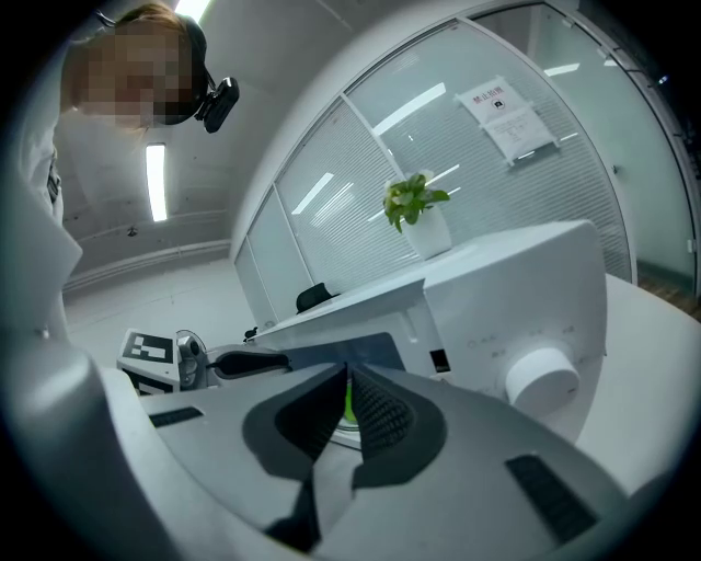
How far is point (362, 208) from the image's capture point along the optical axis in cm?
104.3

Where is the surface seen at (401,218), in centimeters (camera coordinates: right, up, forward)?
(7.6, 9.7, 24.2)

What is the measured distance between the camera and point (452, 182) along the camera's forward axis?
70.4 cm

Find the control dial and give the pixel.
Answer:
(540, 377)

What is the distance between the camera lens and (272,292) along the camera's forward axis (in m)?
2.076

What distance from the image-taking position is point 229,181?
2.223 meters

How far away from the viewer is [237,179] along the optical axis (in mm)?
2037

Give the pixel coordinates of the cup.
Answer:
[348, 403]

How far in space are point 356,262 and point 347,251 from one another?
108 millimetres

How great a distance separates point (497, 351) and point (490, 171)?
98.7cm

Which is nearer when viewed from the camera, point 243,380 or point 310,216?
point 243,380

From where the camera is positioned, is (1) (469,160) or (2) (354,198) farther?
(2) (354,198)

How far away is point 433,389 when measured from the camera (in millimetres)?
63

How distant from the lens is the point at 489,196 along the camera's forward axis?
2.046 feet

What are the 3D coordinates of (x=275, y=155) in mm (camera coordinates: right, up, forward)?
(-825, 1344, 1403)

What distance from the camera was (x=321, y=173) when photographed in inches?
45.62

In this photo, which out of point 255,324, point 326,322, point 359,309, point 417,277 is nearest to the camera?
point 417,277

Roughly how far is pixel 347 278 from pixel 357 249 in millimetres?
248

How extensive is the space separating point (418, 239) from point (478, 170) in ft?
2.680
